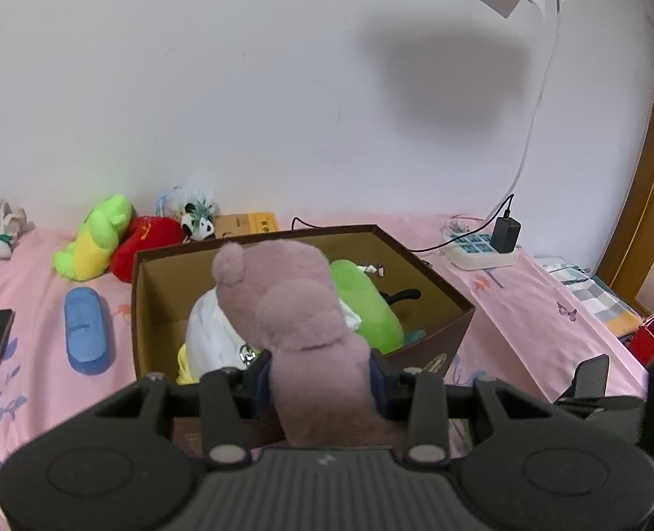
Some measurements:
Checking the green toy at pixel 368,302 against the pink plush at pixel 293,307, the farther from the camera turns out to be the green toy.
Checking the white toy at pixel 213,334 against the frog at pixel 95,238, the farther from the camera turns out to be the frog.
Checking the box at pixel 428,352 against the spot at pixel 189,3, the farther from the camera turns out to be the spot at pixel 189,3.
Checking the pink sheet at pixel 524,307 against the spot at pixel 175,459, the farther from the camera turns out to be the pink sheet at pixel 524,307.
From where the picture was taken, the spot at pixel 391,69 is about 57.3 cm away.
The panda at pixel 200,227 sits 54.1 cm from the camera.
